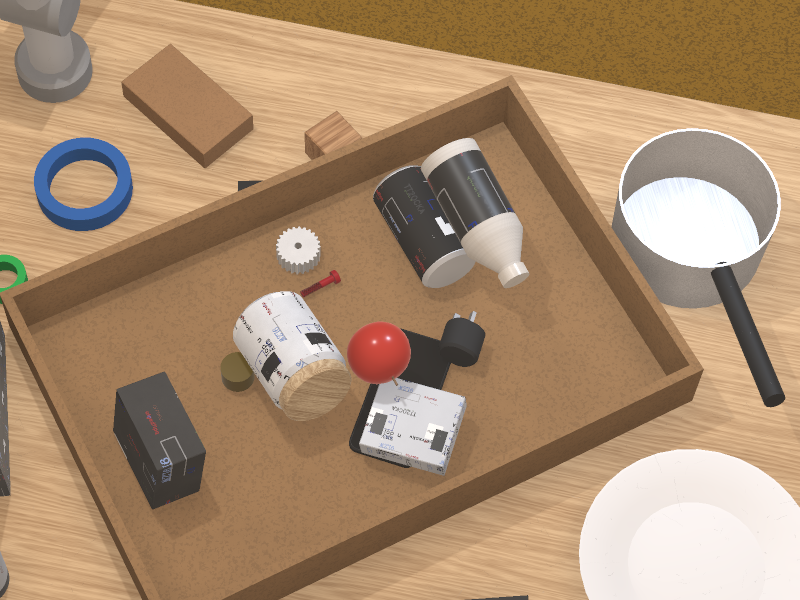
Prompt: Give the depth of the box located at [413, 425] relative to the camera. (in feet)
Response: Approximately 7 feet

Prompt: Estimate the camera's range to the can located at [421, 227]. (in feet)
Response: Approximately 7 feet

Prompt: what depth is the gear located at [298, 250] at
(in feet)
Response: Approximately 7 feet

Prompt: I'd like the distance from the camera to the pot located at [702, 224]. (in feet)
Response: Approximately 7 feet

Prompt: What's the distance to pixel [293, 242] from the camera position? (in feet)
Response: Approximately 7 feet

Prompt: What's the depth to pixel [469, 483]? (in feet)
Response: Approximately 7 feet

